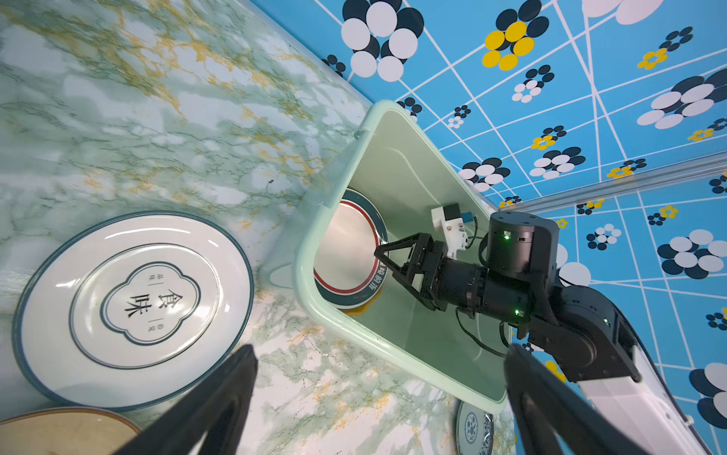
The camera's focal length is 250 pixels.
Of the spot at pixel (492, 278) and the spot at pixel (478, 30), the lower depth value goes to the spot at pixel (492, 278).
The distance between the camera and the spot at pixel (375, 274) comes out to 44.5 centimetres.
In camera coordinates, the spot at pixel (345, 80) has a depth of 55.1 centimetres.
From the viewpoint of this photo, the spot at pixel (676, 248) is 62.8 centimetres away.
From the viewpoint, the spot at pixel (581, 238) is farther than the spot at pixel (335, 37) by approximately 28.4 centimetres.
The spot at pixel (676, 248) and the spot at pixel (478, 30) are 70.4 centimetres apart.
